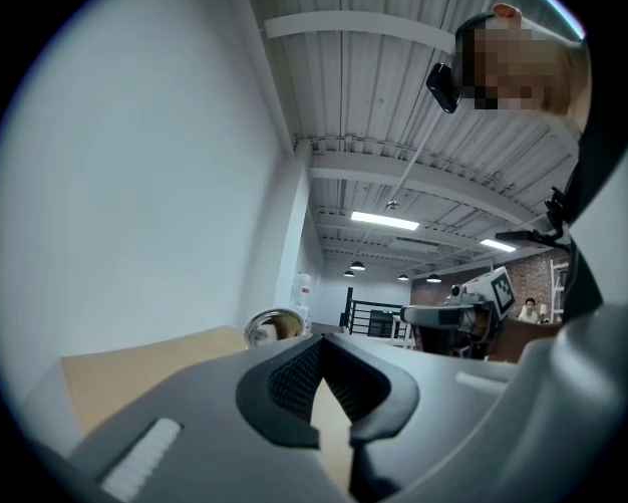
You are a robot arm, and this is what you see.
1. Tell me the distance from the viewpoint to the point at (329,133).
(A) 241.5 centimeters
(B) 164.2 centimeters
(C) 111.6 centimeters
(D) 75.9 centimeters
(B) 164.2 centimeters
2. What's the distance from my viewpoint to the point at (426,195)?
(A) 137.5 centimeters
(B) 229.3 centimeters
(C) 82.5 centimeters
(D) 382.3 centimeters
(B) 229.3 centimeters
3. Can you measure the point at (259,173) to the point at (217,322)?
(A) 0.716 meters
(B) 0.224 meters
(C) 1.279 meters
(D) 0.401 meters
(C) 1.279 meters
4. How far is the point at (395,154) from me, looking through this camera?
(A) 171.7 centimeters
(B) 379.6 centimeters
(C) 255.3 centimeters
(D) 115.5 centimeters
(A) 171.7 centimeters
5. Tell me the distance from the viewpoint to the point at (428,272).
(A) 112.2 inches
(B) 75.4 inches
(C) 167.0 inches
(C) 167.0 inches
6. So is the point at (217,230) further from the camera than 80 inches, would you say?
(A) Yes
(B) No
(B) No
